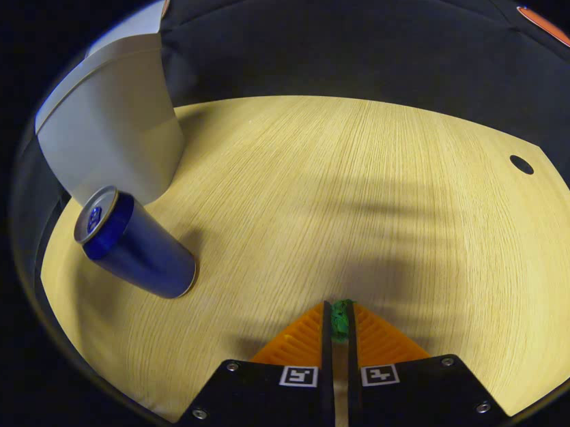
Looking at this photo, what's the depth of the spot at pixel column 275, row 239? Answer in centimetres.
16.8 cm.
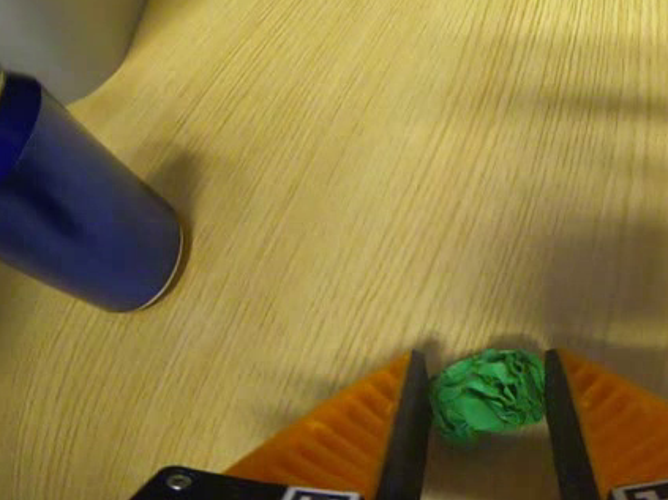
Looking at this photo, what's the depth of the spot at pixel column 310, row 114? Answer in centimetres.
21.0 cm.
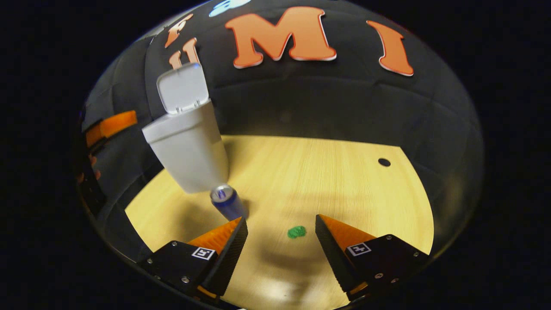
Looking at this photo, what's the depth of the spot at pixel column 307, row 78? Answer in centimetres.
39.3 cm.
